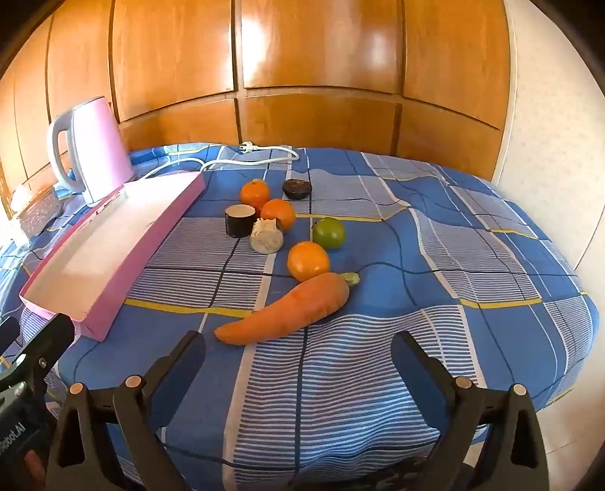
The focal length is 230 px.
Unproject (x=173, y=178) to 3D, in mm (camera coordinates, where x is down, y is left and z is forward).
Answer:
(-119, 220, 345)

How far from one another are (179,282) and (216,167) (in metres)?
0.272

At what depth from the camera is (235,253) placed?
0.766ft

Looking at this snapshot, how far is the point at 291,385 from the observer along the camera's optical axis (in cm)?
12.2

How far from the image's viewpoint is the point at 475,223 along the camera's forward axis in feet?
1.005

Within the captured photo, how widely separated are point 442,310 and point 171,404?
191mm

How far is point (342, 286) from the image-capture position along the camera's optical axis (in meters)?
0.166

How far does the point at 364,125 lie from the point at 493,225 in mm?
375

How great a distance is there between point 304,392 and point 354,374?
0.032 m

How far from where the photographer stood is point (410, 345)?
84mm

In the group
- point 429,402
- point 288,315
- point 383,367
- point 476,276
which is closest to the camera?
point 429,402

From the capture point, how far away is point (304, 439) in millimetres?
89

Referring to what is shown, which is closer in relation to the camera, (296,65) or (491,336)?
(491,336)

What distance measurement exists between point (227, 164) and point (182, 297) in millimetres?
297

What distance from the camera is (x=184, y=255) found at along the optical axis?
0.226m

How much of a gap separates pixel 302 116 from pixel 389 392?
560 mm

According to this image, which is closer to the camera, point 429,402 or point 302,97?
point 429,402

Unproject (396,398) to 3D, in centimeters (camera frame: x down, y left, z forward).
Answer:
(8.5, -5.4, 10.3)

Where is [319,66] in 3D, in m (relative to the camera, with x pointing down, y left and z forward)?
(-0.415, -0.042, 0.422)

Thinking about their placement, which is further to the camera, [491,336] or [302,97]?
[302,97]

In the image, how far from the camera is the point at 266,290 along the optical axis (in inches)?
7.47

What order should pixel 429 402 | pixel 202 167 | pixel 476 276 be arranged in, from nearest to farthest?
pixel 429 402
pixel 476 276
pixel 202 167

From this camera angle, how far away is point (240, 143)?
0.542 metres
